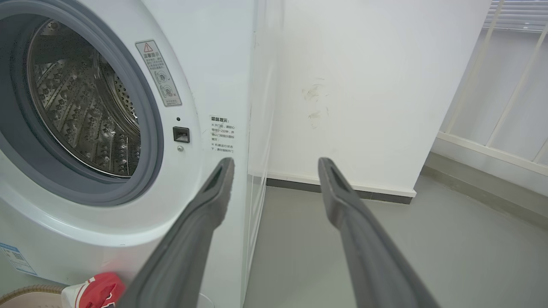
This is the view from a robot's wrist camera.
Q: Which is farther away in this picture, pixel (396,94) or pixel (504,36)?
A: pixel (504,36)
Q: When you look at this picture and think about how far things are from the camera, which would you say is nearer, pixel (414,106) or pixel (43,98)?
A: pixel (43,98)
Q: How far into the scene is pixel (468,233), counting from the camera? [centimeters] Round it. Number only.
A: 84
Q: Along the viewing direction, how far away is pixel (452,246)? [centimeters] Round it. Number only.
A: 77
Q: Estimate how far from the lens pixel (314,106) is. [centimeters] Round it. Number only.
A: 86
